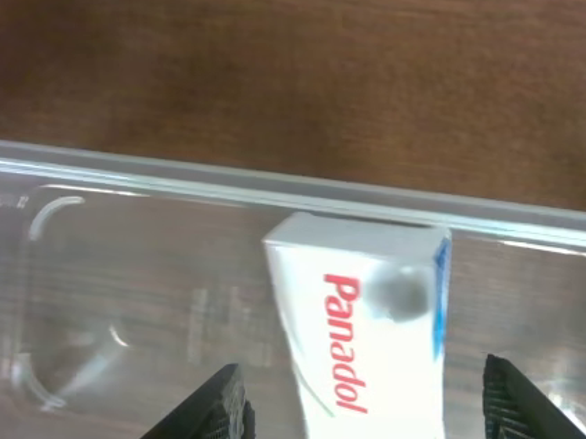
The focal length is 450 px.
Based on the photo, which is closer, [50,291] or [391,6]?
[391,6]

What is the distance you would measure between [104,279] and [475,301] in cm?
17.3

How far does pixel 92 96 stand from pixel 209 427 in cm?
19.0

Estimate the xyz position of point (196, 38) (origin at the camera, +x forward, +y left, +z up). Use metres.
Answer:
(0.212, 0.043, 0.083)

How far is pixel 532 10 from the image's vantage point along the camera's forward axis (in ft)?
0.599

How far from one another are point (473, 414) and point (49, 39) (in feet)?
0.862

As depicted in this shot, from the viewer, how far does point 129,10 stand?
0.718 feet

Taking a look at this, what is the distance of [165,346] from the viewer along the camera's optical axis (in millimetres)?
219

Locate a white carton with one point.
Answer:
(356,309)

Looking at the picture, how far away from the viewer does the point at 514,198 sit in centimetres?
18.6

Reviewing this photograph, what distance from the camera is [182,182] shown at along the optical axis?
0.215m

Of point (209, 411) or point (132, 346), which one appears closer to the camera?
point (209, 411)

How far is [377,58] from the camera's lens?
19.6cm

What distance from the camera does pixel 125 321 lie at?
22.3 centimetres

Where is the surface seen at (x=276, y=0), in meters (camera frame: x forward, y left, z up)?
(0.205, 0.007, 0.099)

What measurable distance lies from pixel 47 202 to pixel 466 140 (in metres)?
0.197

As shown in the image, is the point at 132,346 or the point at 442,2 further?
the point at 132,346

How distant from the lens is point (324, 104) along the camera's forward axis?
0.660 feet
